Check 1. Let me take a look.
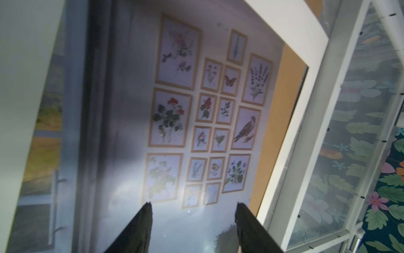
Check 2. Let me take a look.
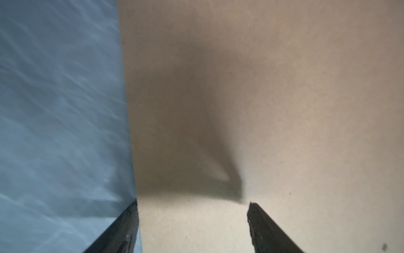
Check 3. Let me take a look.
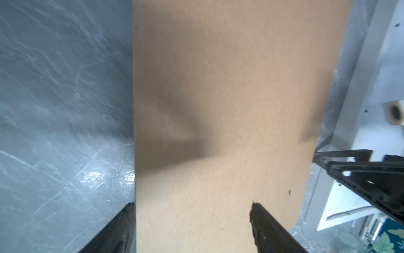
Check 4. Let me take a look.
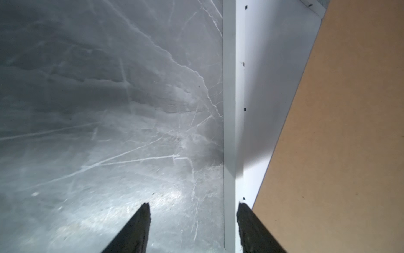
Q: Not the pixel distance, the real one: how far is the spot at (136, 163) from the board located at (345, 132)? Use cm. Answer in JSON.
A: {"estimate_cm": 20.5}
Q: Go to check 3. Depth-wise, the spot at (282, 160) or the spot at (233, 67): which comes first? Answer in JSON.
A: {"estimate": "spot at (233, 67)"}
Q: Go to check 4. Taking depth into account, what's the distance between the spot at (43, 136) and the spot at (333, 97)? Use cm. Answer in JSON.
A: {"estimate_cm": 25.3}
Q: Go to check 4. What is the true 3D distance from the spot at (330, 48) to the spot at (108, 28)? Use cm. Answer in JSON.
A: {"estimate_cm": 21.0}
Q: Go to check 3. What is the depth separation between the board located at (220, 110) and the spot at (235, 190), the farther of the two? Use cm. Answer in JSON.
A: {"estimate_cm": 3.1}
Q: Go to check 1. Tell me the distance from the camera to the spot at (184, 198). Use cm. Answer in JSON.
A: {"estimate_cm": 15.2}
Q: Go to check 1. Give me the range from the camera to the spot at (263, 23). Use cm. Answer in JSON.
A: {"estimate_cm": 15.8}
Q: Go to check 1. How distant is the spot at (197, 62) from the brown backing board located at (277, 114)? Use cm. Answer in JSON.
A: {"estimate_cm": 13.0}
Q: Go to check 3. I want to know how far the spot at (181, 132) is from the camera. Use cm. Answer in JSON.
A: {"estimate_cm": 12.1}
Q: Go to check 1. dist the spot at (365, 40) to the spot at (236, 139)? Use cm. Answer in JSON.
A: {"estimate_cm": 32.0}
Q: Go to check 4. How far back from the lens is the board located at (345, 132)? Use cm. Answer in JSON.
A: {"estimate_cm": 13.8}
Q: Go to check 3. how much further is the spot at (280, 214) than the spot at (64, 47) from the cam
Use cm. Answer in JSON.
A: {"estimate_cm": 12.4}
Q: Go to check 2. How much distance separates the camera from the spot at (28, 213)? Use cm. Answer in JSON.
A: {"estimate_cm": 8.0}
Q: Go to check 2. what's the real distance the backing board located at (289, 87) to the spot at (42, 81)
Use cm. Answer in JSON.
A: {"estimate_cm": 12.7}
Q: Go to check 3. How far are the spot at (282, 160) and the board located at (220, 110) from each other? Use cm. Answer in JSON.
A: {"estimate_cm": 12.2}
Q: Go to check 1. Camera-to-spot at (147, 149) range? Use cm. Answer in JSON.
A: {"estimate_cm": 12.4}
